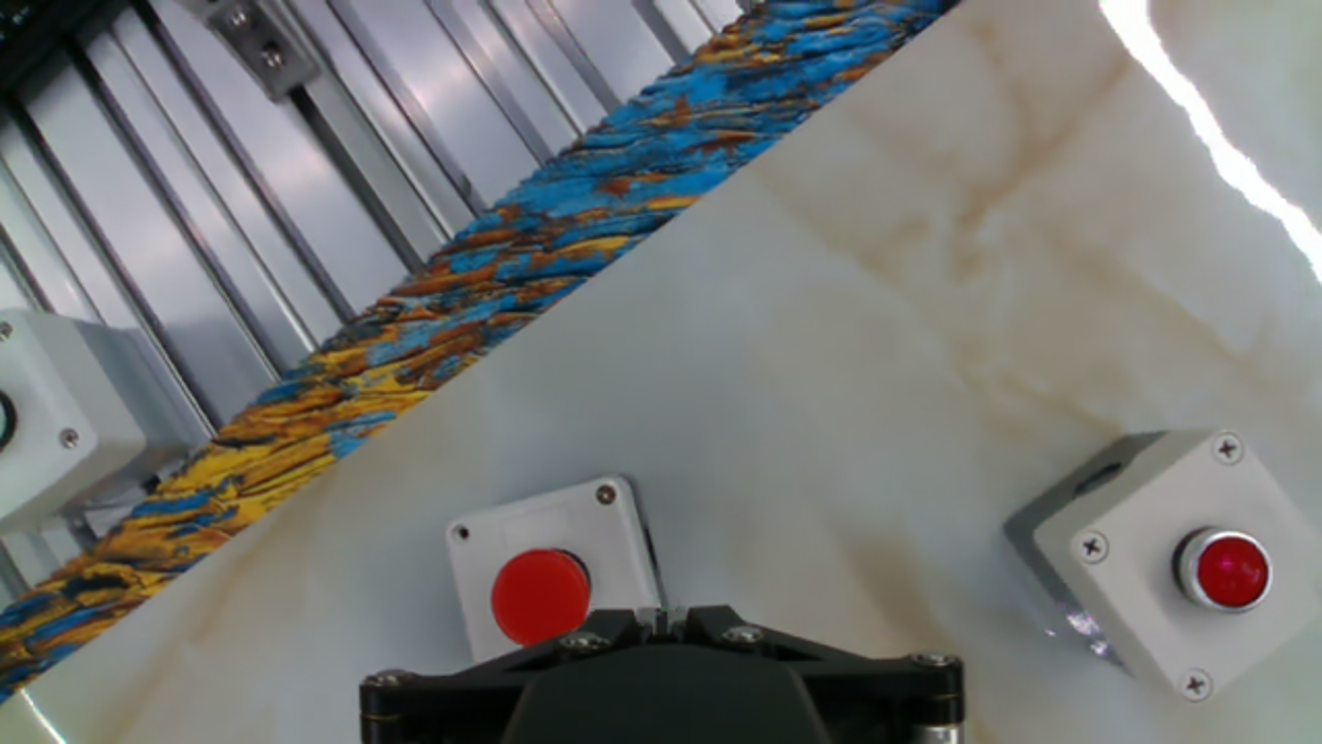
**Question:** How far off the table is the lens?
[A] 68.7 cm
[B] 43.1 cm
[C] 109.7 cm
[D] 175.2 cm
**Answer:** [B]

